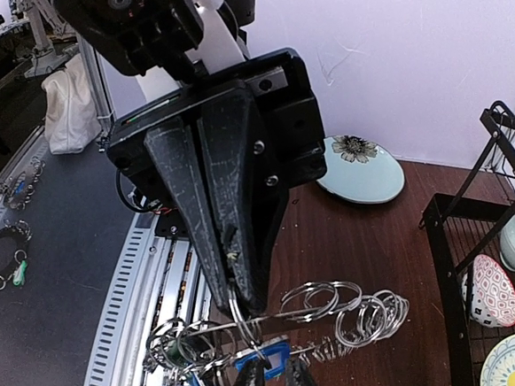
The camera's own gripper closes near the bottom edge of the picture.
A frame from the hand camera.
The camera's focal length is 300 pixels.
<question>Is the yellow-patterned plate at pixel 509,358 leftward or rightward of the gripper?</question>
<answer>right</answer>
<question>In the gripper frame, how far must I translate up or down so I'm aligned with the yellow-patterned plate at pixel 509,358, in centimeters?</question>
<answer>down: 22.4 cm</answer>
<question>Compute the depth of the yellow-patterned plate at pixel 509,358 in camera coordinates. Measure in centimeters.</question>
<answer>29.6 cm</answer>
